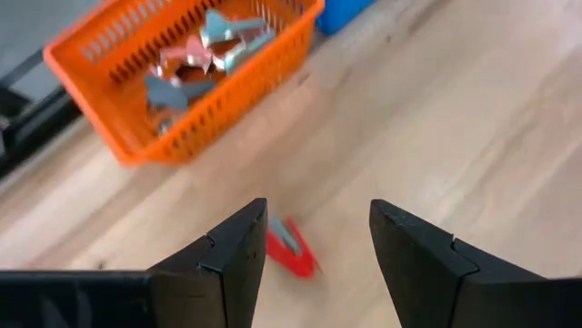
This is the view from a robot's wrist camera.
* **the orange basket at x=100, y=57 position wrt fingertips:** Left 6 inches / up 2 inches / forward 5 inches
